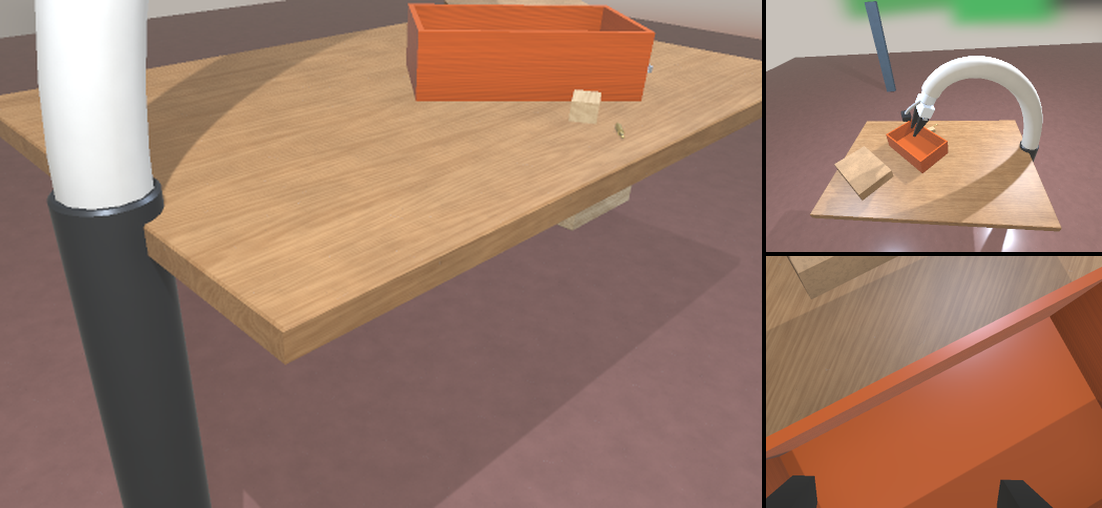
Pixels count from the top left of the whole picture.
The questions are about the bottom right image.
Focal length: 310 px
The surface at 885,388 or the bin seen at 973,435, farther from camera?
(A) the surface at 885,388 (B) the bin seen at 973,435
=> (B)
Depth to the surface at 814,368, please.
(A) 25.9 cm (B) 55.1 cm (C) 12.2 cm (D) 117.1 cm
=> (A)
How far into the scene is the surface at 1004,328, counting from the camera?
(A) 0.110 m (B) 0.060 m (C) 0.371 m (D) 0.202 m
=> (D)
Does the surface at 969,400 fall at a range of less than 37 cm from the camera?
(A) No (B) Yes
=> (B)
